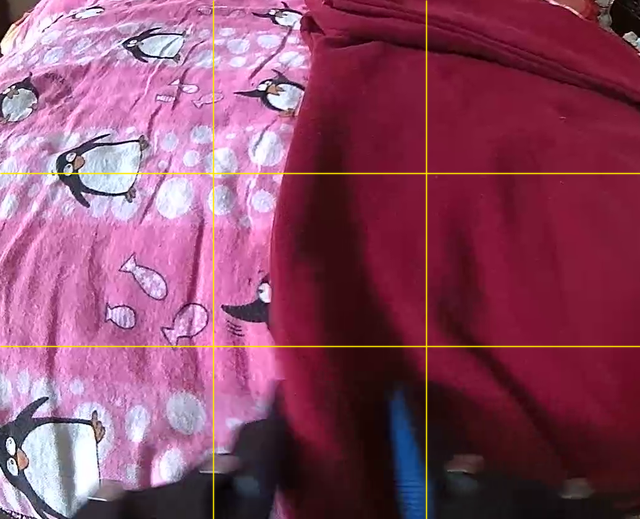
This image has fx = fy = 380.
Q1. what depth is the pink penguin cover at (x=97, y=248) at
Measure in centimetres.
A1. 14.6 cm

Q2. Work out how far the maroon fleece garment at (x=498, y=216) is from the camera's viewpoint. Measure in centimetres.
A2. 16.3 cm

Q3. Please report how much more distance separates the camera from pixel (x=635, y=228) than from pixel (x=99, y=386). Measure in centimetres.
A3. 5.3 cm

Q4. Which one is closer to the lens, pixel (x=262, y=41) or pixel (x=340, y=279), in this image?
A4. Pixel (x=340, y=279)

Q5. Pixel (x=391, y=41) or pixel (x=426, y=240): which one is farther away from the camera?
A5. Pixel (x=391, y=41)

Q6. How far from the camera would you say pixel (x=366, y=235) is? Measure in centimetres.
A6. 15.3 cm

